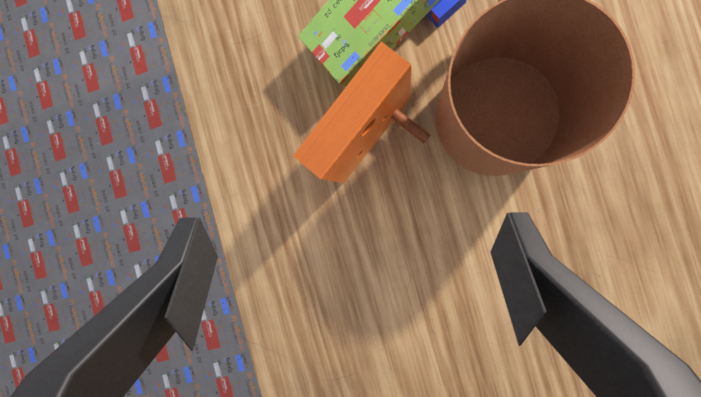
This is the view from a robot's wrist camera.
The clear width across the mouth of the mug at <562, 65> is 94 mm.
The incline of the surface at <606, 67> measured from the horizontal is 90 degrees.
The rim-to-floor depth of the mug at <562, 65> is 103 mm.
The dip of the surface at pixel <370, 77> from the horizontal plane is 0 degrees.
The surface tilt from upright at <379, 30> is 78 degrees.
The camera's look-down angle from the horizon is 81 degrees.
